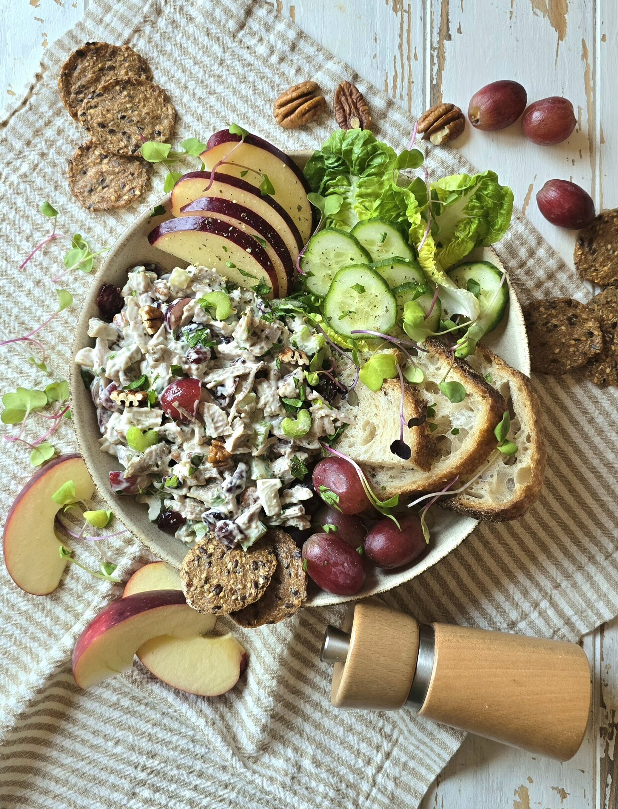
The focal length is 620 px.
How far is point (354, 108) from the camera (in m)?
0.344
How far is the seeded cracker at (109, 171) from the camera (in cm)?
34.4
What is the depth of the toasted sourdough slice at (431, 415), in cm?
28.9
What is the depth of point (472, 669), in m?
0.293
